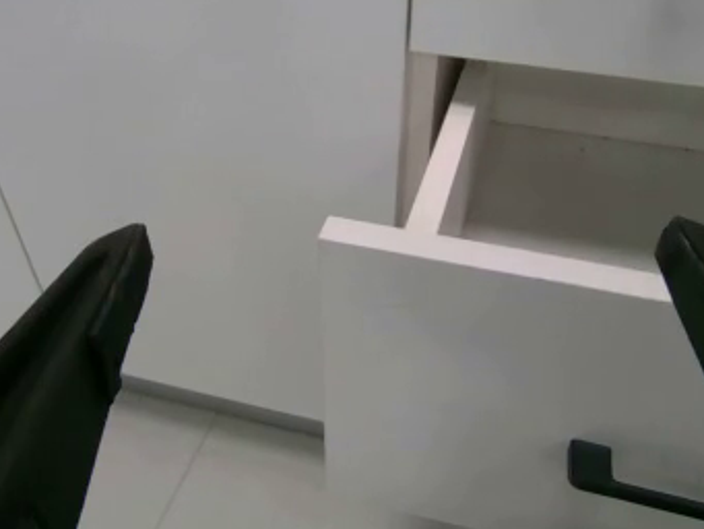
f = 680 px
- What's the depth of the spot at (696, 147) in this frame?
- 24.8 inches
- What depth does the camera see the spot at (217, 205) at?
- 21.5 inches
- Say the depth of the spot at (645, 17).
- 15.3 inches
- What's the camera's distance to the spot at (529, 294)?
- 10.5 inches
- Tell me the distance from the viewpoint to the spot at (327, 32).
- 17.3 inches
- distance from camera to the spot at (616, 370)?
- 11.0 inches
